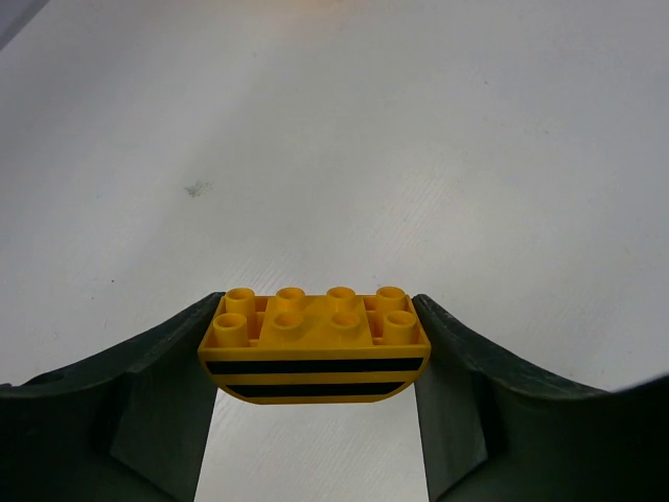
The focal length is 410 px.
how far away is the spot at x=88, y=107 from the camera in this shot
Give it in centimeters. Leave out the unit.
38.0

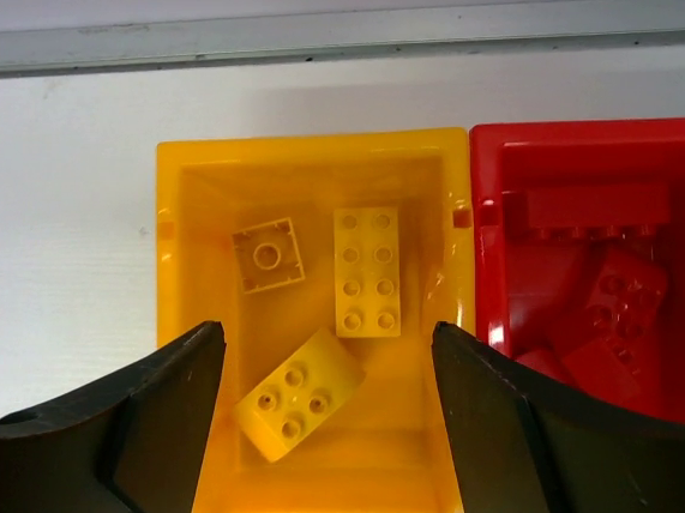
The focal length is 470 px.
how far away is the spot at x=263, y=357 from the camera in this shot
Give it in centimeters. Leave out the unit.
24.5

